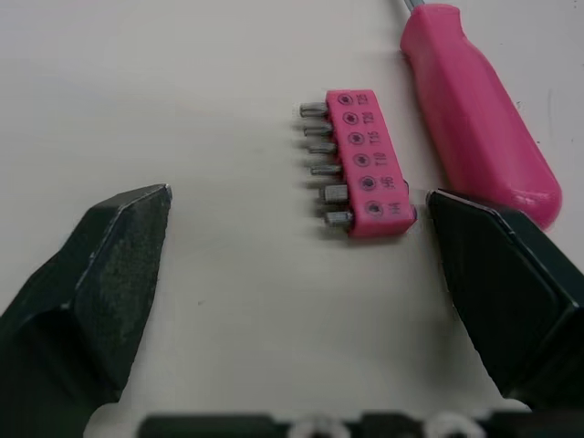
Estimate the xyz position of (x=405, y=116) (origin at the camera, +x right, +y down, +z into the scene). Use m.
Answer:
(0.038, -0.034, 0.119)

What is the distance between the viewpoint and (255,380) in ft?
0.270

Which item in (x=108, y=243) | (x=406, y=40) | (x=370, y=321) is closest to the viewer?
(x=108, y=243)

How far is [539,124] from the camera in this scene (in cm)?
11.8

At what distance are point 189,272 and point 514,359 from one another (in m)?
0.075

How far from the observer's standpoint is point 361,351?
0.278 ft

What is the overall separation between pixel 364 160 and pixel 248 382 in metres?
0.066

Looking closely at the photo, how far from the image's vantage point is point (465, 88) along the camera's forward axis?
0.350 feet

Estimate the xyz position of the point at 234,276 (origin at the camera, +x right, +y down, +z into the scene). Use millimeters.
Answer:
(-16, 15, 94)

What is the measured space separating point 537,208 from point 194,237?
0.296 feet

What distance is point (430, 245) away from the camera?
98 millimetres

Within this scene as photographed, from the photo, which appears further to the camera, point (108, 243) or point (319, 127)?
point (319, 127)

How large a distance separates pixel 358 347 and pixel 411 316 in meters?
0.016

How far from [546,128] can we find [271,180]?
3.70 inches

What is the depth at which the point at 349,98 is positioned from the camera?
113mm

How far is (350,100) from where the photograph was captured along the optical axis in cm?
11.3

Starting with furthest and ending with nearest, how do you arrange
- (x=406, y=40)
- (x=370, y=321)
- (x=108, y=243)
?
1. (x=406, y=40)
2. (x=370, y=321)
3. (x=108, y=243)

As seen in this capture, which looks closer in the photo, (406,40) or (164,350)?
(164,350)

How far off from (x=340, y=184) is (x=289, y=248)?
0.083ft

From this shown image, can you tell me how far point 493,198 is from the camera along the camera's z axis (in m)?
0.091

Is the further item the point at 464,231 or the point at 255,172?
the point at 255,172

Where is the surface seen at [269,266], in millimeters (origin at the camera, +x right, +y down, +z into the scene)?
(-6, 13, 95)

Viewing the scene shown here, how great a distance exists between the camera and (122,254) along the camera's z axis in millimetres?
68
